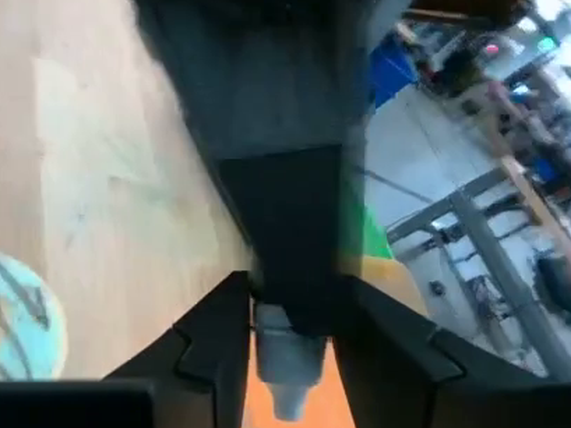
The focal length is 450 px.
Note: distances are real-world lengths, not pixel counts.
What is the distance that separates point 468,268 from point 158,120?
9.567 ft

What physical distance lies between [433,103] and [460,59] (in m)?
0.60

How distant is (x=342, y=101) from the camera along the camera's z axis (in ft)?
0.26

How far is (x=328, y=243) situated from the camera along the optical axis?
8.2cm

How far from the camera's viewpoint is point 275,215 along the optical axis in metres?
0.08

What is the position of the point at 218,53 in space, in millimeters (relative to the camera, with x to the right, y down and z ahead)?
(-12, -28, 79)

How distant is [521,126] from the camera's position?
490.4 cm

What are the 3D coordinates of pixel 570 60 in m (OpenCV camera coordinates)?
(2.782, -1.513, 4.675)

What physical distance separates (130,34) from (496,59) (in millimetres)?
5860

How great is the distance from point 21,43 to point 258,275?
316 mm

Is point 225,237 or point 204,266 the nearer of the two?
point 204,266

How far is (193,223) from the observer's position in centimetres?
34.3

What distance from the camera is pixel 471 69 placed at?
5.65 m

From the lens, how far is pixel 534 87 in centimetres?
489.3

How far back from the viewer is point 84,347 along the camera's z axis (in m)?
0.23

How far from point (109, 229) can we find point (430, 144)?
16.419 ft

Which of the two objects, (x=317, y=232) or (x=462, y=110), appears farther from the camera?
(x=462, y=110)

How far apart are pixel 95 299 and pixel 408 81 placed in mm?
3198

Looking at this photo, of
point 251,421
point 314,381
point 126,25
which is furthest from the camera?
point 126,25

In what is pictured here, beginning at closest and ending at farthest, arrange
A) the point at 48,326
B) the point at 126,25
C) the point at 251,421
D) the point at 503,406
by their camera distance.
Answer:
1. the point at 503,406
2. the point at 48,326
3. the point at 251,421
4. the point at 126,25

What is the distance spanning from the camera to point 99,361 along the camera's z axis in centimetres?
23.1

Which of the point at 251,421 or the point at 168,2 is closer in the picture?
the point at 168,2

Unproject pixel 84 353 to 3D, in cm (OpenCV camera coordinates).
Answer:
(-10.6, 7.3, 22.8)
